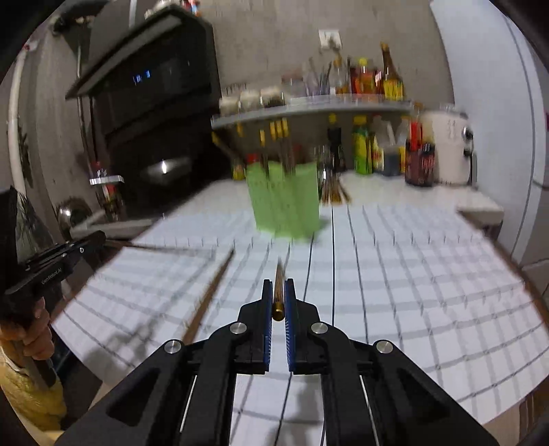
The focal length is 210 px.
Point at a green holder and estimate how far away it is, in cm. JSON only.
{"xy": [284, 200], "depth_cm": 38.6}
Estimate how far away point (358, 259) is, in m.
0.33
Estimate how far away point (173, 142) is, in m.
0.92
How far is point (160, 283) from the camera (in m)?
0.34
